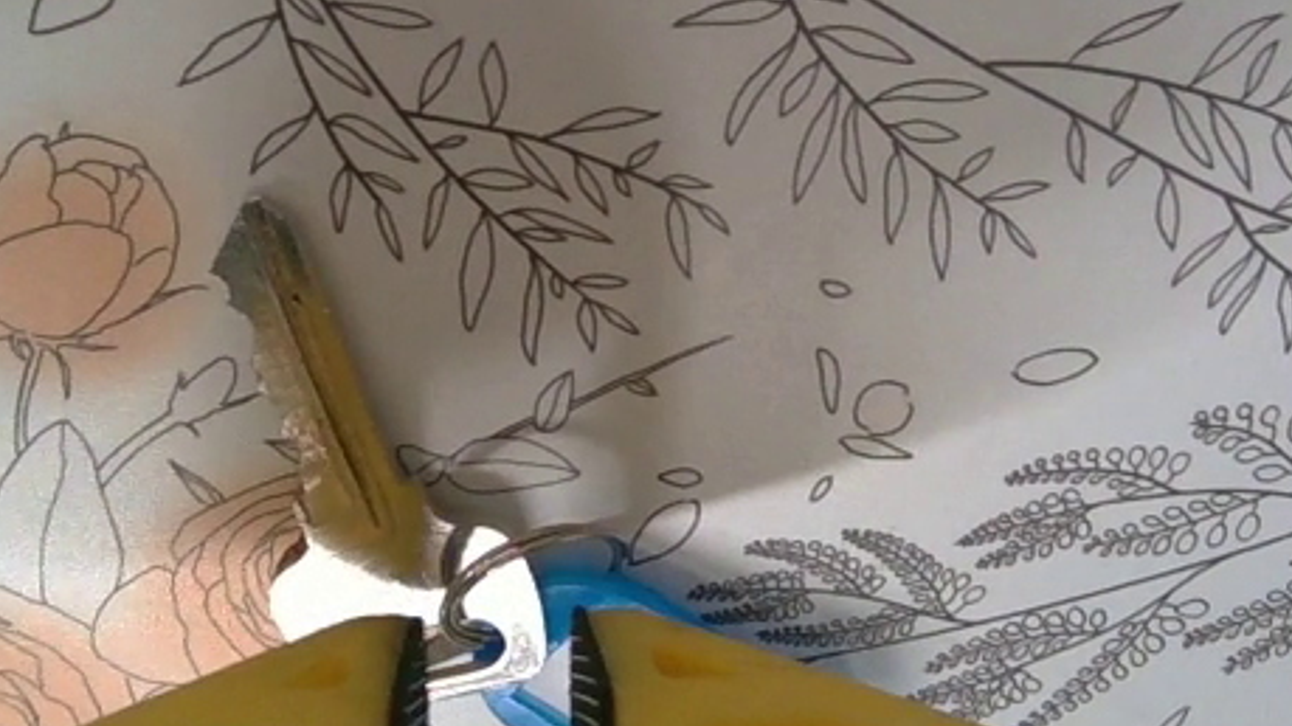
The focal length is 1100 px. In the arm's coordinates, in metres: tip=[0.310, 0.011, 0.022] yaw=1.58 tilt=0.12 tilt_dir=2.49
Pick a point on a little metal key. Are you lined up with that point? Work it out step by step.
Little metal key: at (316, 398)
Spot straight below the gripper: (489, 576)
Error right in the picture: about -0.015 m
Error up in the picture: about 0.020 m
Picture right, in the arm's axes = (cos(yaw), sin(yaw)) = (cos(1.58), sin(1.58)) = (-0.009, 1.000)
Picture up, in the arm's axes = (-sin(yaw), cos(yaw)) = (-1.000, -0.009)
Move = error right * picture right + error up * picture up = -0.015 * (-0.009, 1.000) + 0.020 * (-1.000, -0.009) = (-0.020, -0.015) m
New position = tip + move = (0.310, 0.011) + (-0.020, -0.015) = (0.290, -0.004) m
Distance to move = sqrt((-0.020)^2 + (-0.015)^2) = 0.025 m
Lined up (within 0.02 m)? 0.025 >= 0.02, so no
